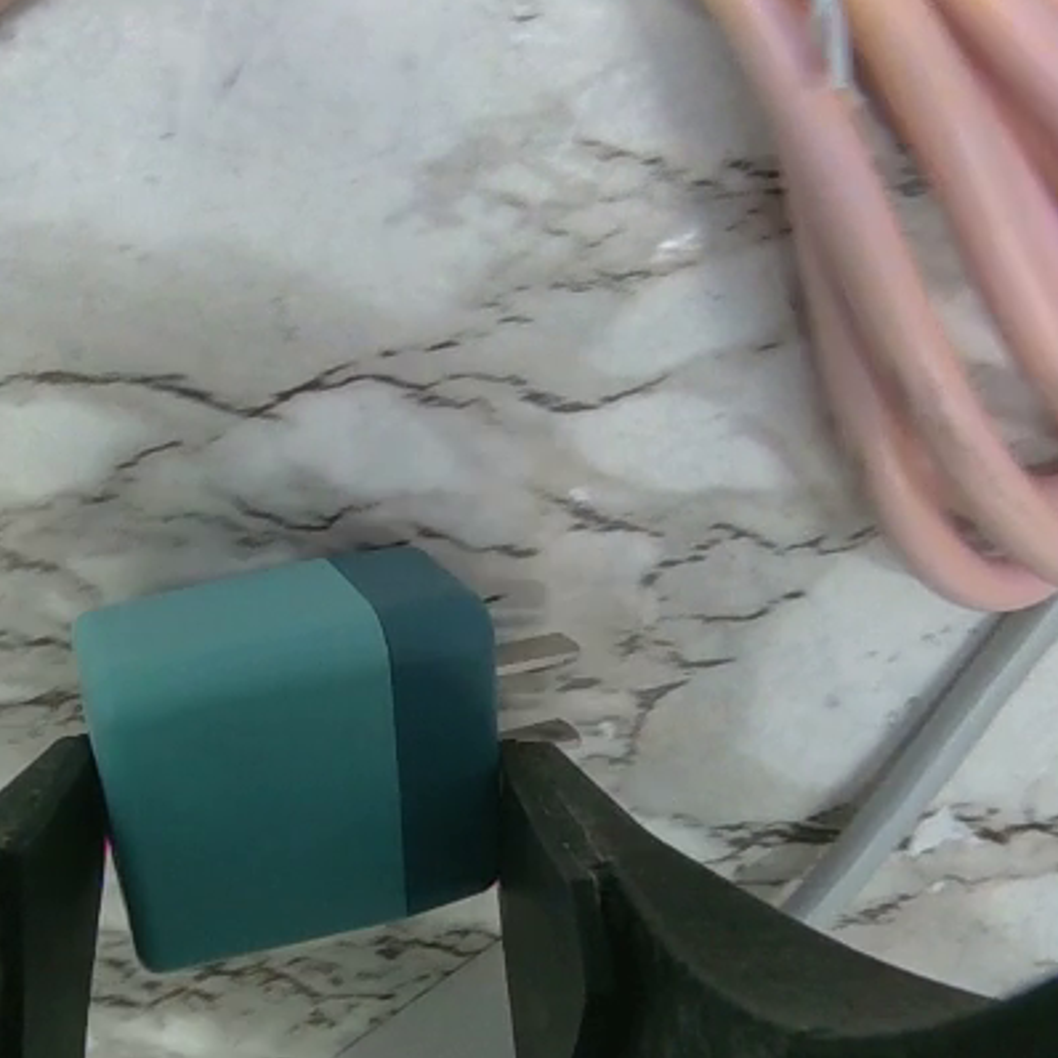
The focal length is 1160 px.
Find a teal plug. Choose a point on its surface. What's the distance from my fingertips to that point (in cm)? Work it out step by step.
Where the fingertips would meet: at (308, 761), depth ≈ 14.9 cm
Teal plug: at (285, 684), depth ≈ 12.4 cm
Forward = object depth - fingertip depth = 12.4 - 14.9 = -2.5 cm
Right of the fingertips ≈ -0.1 cm
Down from the fingertips ≈ -1.1 cm
Straight-line distance = sqrt(forward^2 + right^2 + down^2) = sqrt((-2.5)^2 + (-0.1)^2 + (-1.1)^2) = 2.7 cm
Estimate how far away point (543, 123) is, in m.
0.13
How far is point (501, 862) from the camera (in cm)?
13.9
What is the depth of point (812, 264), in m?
0.13
